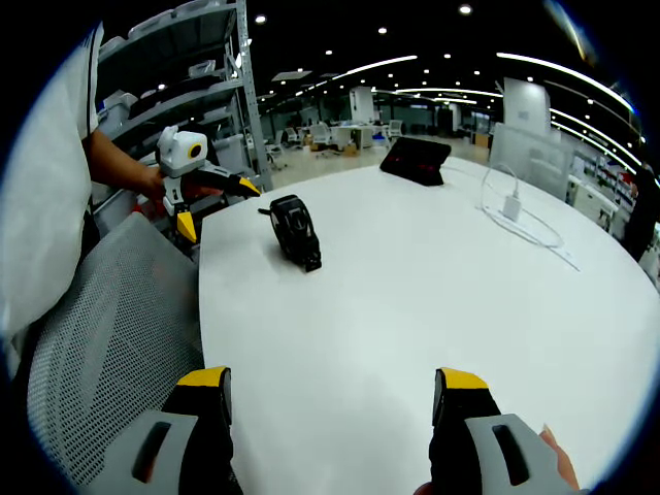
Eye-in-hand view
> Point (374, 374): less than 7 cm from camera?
no
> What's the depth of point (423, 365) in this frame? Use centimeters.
around 17.2 cm
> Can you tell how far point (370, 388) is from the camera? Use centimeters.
around 16.3 cm
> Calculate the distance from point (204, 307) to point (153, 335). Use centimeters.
around 8.9 cm
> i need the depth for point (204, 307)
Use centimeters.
around 25.4 cm
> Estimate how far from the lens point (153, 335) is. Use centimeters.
around 17.2 cm
